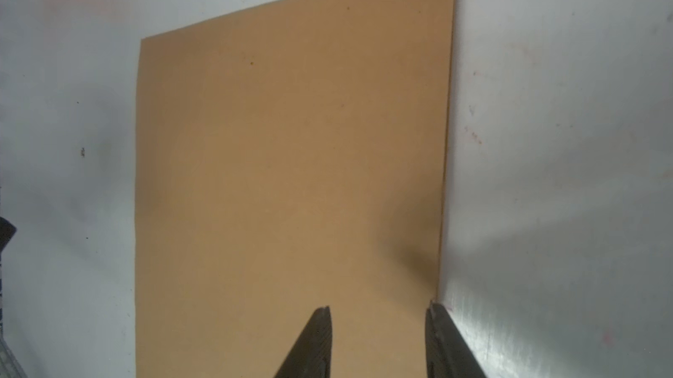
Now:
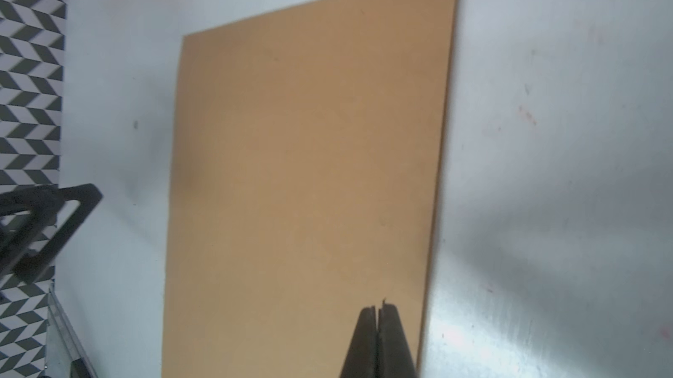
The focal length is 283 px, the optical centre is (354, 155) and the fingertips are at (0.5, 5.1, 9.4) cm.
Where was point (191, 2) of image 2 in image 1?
[140, 9]
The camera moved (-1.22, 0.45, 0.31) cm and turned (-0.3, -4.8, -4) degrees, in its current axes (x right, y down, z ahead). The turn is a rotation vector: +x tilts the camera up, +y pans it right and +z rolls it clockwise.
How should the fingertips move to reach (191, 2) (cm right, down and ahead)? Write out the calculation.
In image 1: (140, 9)
Lens distortion: small
With the camera's turn undone = (140, 9) rotated by (0.3, 4.8, 4) degrees = (185, 2)
Shift in x = 185 - 191 = -6 px, too small to triangulate
Depth ~ 23.7 cm
Right of the camera ~ -13.7 cm
Down from the camera ~ -12.1 cm
Offset = (right, down, depth) - fingertips = (-13.7, -12.1, 23.7) - (0.5, 5.1, 9.4) = (-14.2, -17.2, 14.3) cm
Between the fingers? no
